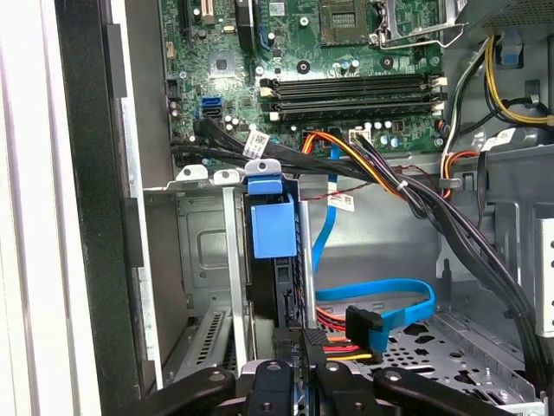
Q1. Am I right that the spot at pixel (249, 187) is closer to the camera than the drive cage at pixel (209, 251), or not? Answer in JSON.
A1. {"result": true}

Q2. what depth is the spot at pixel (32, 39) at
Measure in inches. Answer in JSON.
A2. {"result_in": 12.4}

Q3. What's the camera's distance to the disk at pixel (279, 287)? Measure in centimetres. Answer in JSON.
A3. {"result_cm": 17.7}

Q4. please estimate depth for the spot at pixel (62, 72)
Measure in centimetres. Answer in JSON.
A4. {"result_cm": 14.6}

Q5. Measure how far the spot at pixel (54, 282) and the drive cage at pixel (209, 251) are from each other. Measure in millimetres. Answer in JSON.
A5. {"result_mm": 155}

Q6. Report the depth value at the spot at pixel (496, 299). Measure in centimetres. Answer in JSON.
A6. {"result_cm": 26.7}

